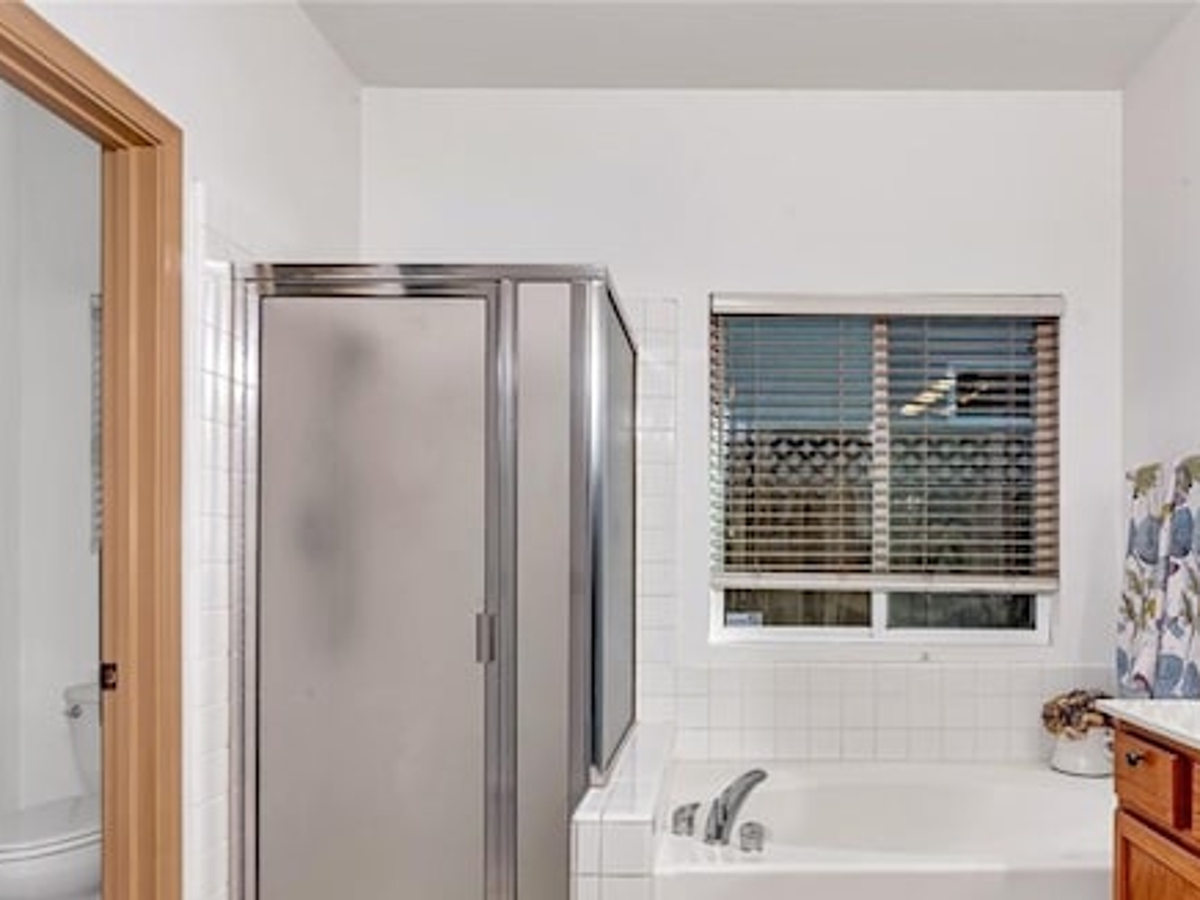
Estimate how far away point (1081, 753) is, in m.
2.957
